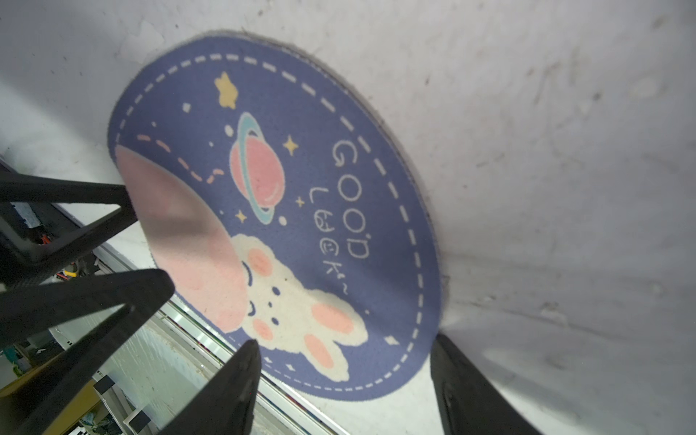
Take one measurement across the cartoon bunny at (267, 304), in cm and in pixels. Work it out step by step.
Real size ≈ 15.5 cm
Edge pixels: (133, 205), (347, 363)
Size in the image = √((347 − 133)² + (363 − 205)²) = 266 px
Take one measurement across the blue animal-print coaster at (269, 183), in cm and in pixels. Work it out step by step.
Real size ≈ 16.9 cm
Edge pixels: (189, 43), (377, 397)
Size in the image = √((377 − 189)² + (397 − 43)²) = 401 px
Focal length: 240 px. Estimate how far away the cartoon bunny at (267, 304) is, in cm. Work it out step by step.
Depth = focal length × real size / size in the image = 240 × 15.5 / 266 = 14.0 cm
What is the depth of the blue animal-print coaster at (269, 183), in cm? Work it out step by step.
Depth = focal length × real size / size in the image = 240 × 16.9 / 401 = 10.1 cm
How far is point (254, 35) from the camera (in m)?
0.080
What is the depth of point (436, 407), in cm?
11.2
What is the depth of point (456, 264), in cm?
8.1
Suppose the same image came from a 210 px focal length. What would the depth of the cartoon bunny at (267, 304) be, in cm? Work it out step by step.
Depth = focal length × real size / size in the image = 210 × 15.5 / 266 = 12.2 cm
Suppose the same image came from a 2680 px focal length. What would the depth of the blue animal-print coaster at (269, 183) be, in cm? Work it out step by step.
Depth = focal length × real size / size in the image = 2680 × 16.9 / 401 = 112.9 cm
